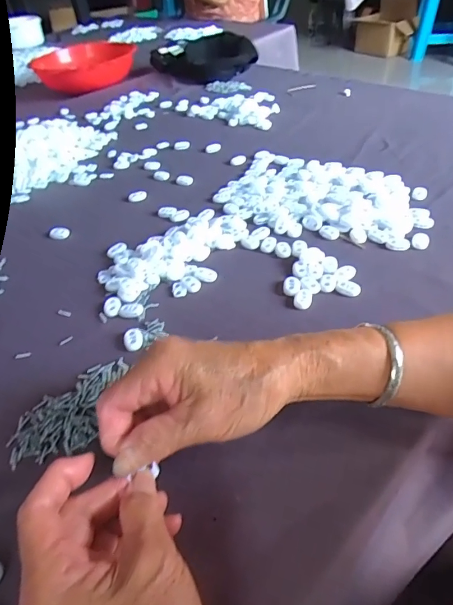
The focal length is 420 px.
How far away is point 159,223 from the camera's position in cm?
50.9

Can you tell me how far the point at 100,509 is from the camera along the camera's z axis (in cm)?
23.0

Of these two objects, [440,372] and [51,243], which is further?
[51,243]

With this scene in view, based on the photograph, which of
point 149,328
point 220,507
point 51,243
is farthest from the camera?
point 51,243

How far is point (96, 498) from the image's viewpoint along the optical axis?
0.23 m

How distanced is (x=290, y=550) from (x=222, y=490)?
0.168ft

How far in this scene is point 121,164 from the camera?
63.4cm

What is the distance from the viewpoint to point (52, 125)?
709 mm

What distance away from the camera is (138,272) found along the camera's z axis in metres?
0.42

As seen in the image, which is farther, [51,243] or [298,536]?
[51,243]

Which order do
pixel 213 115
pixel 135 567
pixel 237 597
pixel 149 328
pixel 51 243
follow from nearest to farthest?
pixel 135 567 < pixel 237 597 < pixel 149 328 < pixel 51 243 < pixel 213 115

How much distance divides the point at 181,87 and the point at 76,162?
36.4cm

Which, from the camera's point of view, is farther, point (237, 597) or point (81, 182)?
point (81, 182)

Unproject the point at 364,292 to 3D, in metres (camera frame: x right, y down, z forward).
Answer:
(0.129, -0.010, 0.392)

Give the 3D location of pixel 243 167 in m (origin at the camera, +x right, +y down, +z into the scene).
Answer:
(0.024, -0.191, 0.597)

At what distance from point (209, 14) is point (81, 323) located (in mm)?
1480

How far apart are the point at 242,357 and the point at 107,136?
607 millimetres

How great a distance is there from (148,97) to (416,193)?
0.59 meters

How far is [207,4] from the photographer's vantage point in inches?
56.10

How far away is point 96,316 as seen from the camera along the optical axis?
0.40 m

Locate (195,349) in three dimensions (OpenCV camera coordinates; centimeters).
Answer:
(-1.8, 2.7, 24.2)

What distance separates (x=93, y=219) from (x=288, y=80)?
2.178ft

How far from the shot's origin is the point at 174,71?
934 millimetres
